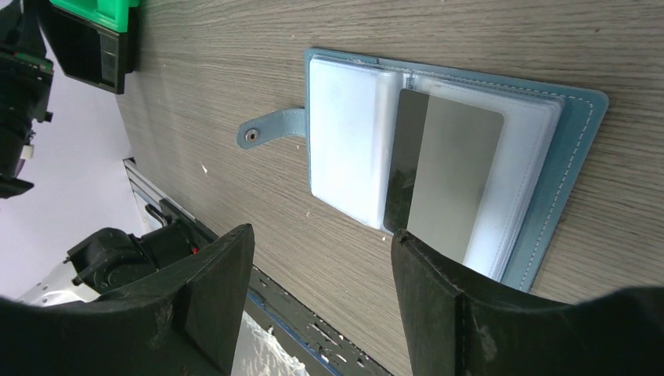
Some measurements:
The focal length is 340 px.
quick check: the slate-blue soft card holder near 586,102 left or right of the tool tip right
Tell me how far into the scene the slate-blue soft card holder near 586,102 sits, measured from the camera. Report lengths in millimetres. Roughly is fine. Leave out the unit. 120
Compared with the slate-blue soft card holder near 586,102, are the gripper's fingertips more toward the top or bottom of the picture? bottom
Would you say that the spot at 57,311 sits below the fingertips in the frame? yes
